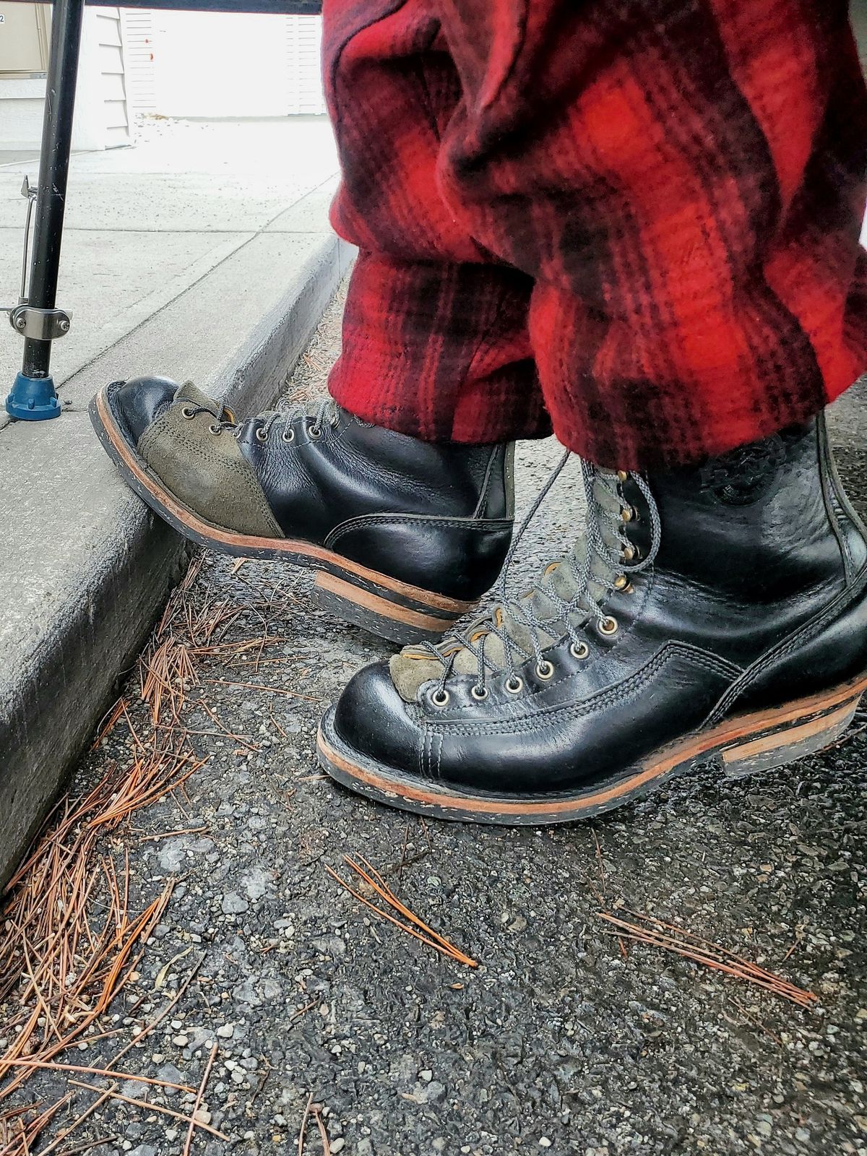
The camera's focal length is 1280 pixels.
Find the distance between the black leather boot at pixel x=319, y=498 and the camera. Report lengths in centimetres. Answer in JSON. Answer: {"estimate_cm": 78.5}
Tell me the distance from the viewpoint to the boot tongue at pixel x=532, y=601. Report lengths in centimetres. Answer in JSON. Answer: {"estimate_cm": 67.1}
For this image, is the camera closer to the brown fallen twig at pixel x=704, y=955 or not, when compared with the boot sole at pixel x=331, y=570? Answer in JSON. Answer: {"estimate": true}
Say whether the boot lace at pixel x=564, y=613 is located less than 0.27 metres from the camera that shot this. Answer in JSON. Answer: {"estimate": false}
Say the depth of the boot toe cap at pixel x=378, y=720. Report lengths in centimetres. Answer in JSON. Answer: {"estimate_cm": 65.5}
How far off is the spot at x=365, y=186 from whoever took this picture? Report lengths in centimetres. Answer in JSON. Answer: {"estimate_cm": 69.8}
